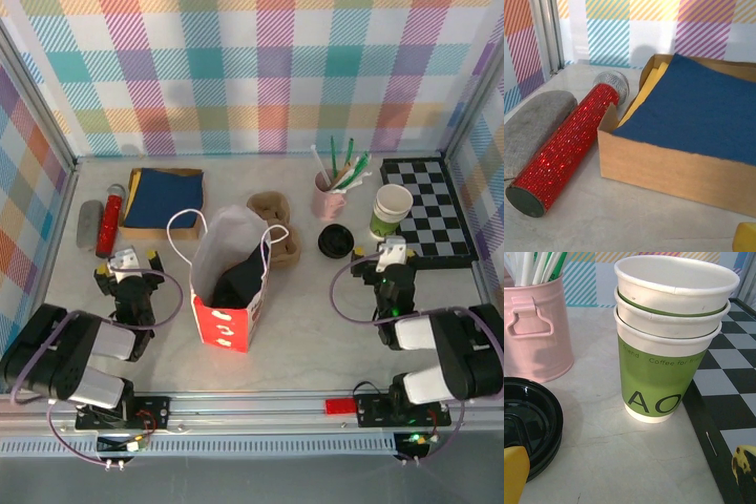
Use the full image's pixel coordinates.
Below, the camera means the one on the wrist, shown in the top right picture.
From the jaws, how far left or right is the cardboard box seen at (703, 173)? Reply in plain English.
About 8.0 centimeters right, I think.
In gripper-forward terms, how far away is the cardboard box seen at (703, 173) from the tips? Reply in plain English.
10.2 centimeters ahead.
Estimate how far from the lens the red glitter tube seen at (568, 147) is. Reply in plain English.
About 24.5 centimeters.
Tell me the sideways distance I'd have to cover to line up with the red glitter tube seen at (568, 147). Reply in plain English.
Maybe 3.3 centimeters left.
